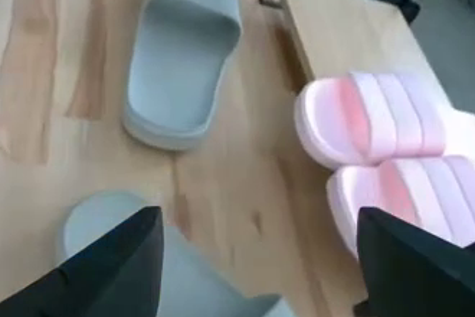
Which direction should a lid resting on the grey-green slide located at x=190, y=30 be shifted in the image to cover the pink slide located at x=369, y=117 instead, right or left? Answer: right
If I'm looking into the lens and want the grey-green slide located at x=190, y=30 moved next to the pink slide located at x=369, y=117, do I move it to my right or left? Answer: left
